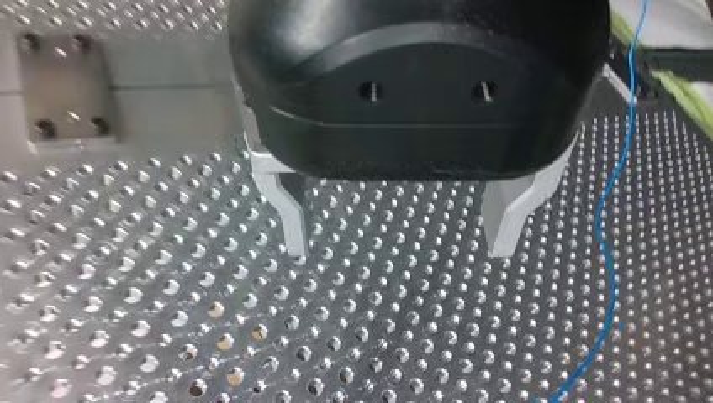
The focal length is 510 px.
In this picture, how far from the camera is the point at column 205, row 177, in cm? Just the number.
34.5
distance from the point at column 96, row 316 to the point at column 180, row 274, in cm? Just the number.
4.8
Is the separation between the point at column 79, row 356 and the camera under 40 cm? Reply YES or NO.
YES
